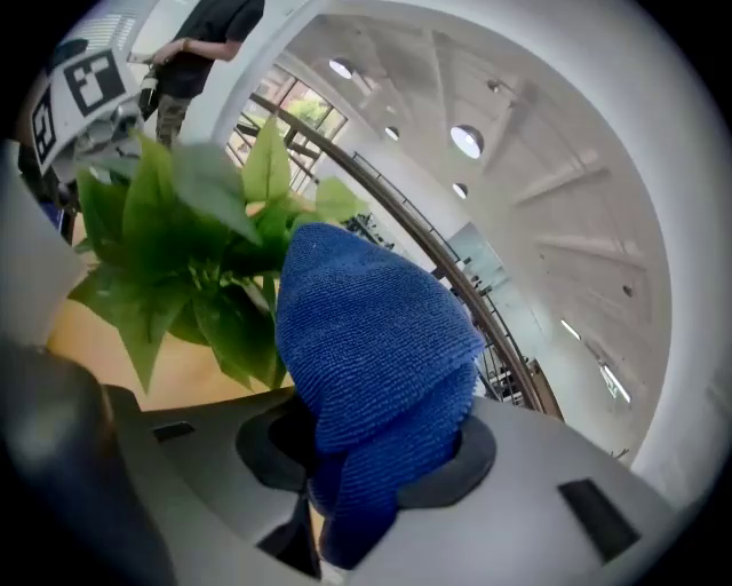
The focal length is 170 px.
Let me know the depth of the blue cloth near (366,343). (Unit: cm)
6.6 centimeters

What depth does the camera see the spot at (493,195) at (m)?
3.491 meters

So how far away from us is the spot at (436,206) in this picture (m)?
4.425 meters

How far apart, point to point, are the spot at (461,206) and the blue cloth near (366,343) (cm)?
531.0 centimeters

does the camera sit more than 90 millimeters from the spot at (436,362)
no

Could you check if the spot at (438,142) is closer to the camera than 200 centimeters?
no

